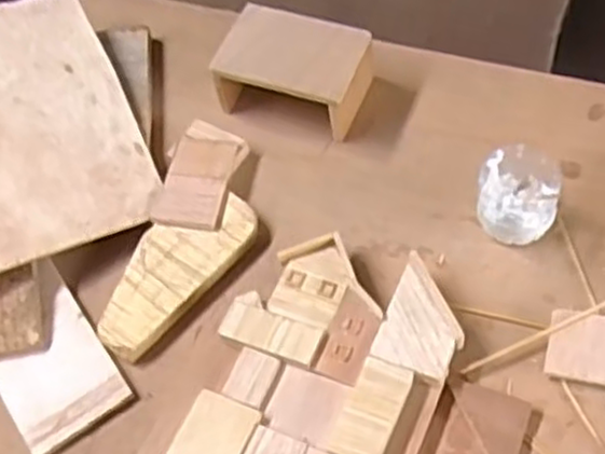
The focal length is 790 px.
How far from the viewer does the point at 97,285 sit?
0.698 meters

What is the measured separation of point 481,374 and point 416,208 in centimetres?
16.6

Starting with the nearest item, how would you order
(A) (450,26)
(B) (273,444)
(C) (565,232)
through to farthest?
(B) (273,444), (C) (565,232), (A) (450,26)

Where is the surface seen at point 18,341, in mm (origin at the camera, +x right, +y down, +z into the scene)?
(-233, 94, 661)

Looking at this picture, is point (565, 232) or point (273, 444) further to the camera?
point (565, 232)

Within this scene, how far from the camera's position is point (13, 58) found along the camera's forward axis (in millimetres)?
768

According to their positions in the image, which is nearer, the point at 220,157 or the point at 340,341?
the point at 340,341

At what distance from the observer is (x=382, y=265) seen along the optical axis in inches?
26.83

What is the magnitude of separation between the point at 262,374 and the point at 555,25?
605mm

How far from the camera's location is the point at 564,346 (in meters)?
0.609

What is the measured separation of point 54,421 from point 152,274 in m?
0.142

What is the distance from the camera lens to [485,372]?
0.618 metres

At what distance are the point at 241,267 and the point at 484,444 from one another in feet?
0.827

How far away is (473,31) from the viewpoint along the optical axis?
1.012 meters

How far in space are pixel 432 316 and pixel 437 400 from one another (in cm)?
6.5

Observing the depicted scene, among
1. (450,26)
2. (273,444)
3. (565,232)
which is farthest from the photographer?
(450,26)

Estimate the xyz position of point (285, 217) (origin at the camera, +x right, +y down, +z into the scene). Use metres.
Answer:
(-0.015, -0.009, 0.723)

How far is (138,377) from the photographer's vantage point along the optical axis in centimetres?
65.1

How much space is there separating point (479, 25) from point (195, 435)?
25.95 inches

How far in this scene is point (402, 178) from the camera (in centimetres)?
73.0

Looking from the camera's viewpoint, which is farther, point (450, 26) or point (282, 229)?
point (450, 26)

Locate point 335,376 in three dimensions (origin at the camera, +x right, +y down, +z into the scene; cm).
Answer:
(2.6, 11.6, 61.0)

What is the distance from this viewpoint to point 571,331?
2.013 feet
